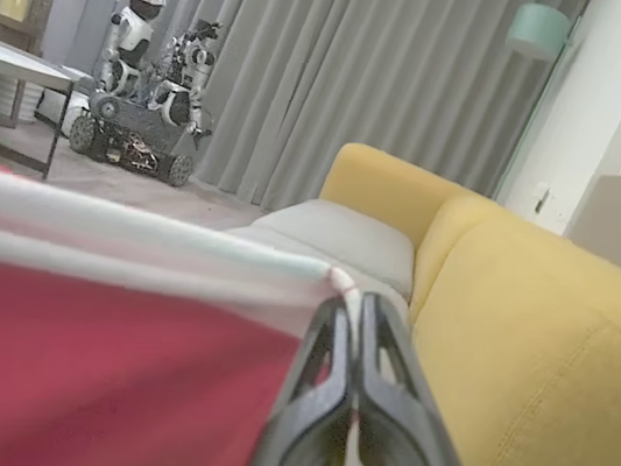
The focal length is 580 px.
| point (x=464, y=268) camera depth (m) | 1.1 |
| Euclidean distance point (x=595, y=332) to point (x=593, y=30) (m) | 2.8 |
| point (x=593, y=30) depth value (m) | 2.8 |
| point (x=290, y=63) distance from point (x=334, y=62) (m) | 0.3 |
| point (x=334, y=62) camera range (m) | 3.8 |
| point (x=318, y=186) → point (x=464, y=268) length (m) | 2.8 |
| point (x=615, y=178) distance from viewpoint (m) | 1.5 |
